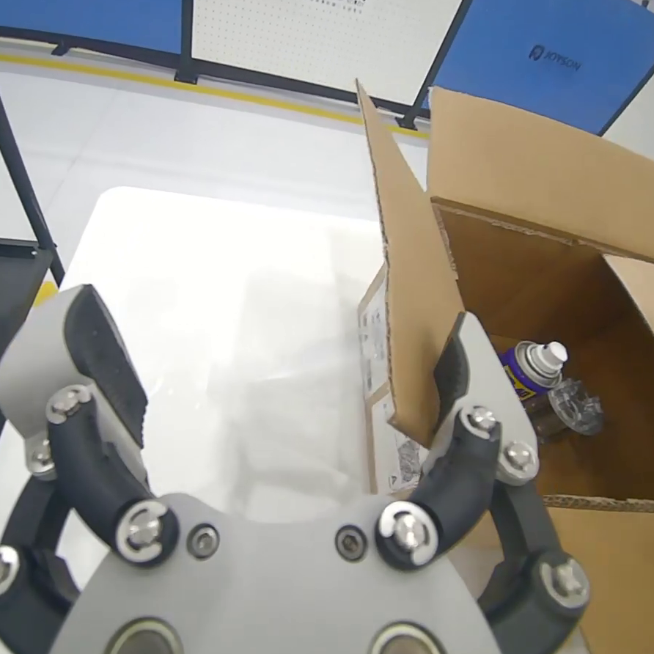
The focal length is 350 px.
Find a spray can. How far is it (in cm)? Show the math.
Pixel: (533, 366)
Edges: (525, 341), (550, 388)
Size in pixels = sqrt((550 - 525)^2 + (388 - 341)^2) = 53 px
True size ≈ 4.2 cm
Distance = focal length * true size / size in pixels = 350 * 4.2 / 53 = 27.7 cm
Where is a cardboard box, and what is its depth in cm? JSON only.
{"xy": [517, 232], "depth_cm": 31.3}
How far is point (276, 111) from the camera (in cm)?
215.3
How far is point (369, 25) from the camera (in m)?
1.991
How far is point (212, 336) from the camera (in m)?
0.359
